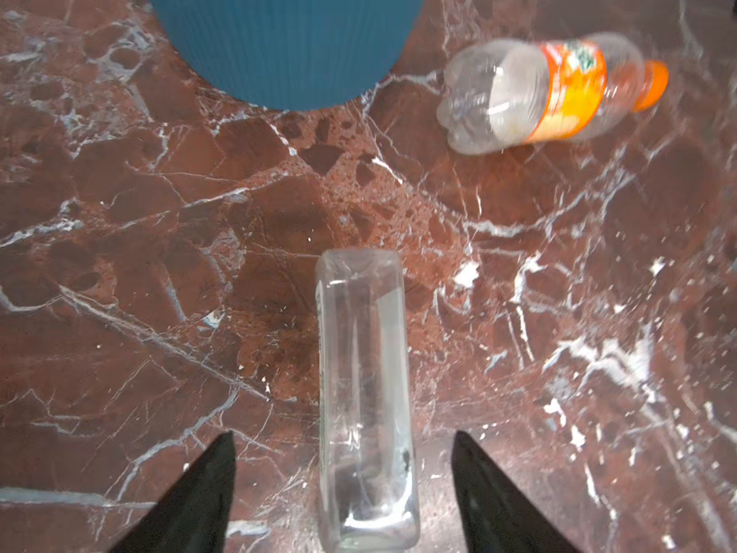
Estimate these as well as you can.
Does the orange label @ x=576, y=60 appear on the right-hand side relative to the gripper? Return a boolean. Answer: True
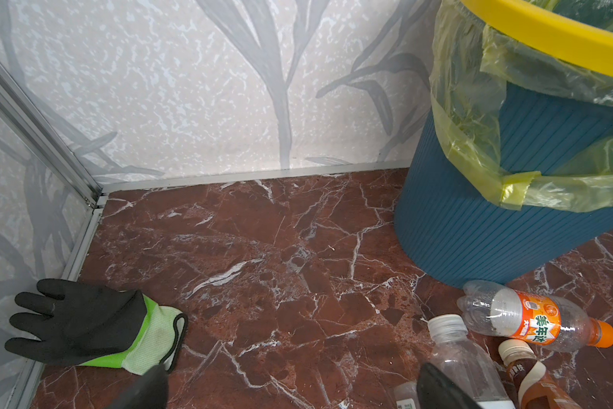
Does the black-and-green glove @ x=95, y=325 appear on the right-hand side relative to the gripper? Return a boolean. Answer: False
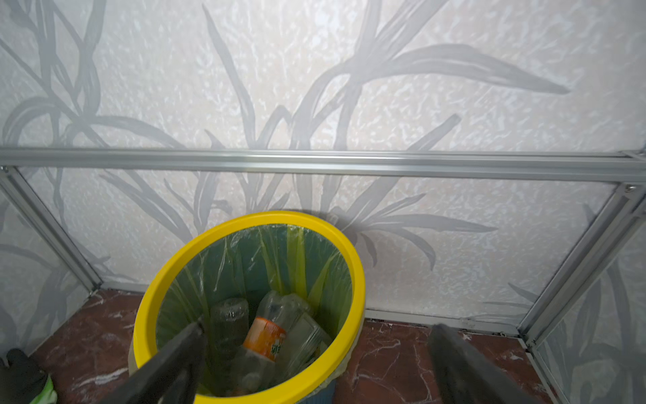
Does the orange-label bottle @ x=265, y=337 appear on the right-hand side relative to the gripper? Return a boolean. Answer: False
